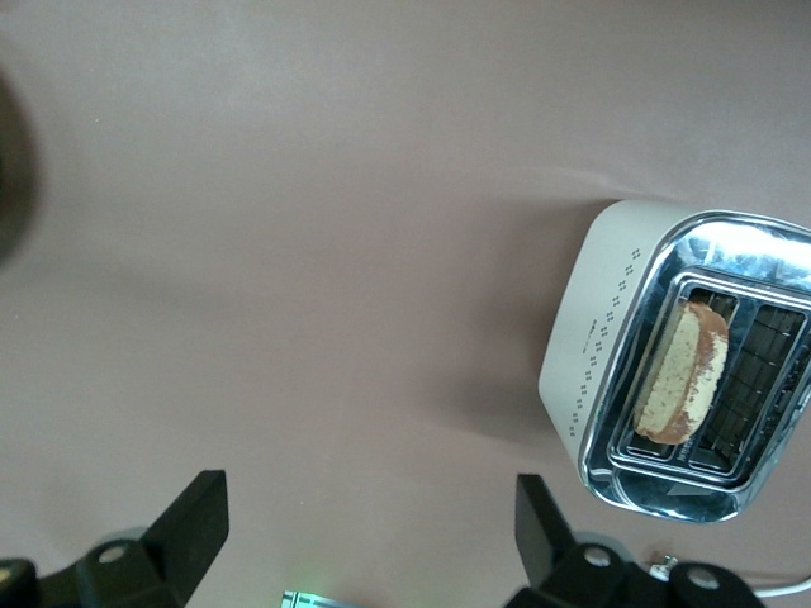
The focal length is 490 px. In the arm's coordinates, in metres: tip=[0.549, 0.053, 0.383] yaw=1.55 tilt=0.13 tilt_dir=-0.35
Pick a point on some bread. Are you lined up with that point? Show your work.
Bread: at (679, 385)
Spot straight below the gripper: (410, 277)
Offset right in the image ≈ 0.200 m
Offset up in the image ≈ -0.044 m
Image right, in the arm's axes = (cos(yaw), sin(yaw)) = (cos(1.55), sin(1.55)) = (0.021, 1.000)
Image up, in the arm's axes = (-sin(yaw), cos(yaw)) = (-1.000, 0.021)
Move = offset right × image right + offset up × image up = 0.200 × (0.021, 1.000) + (-0.044) × (-1.000, 0.021) = (0.048, 0.199) m
Target = tip + move = (0.549, 0.053) + (0.048, 0.199) = (0.597, 0.252) m
Length of the move = √(0.048² + 0.199²) = 0.205 m
Lined up (within 0.02 m)? 0.205 ≥ 0.02, so no
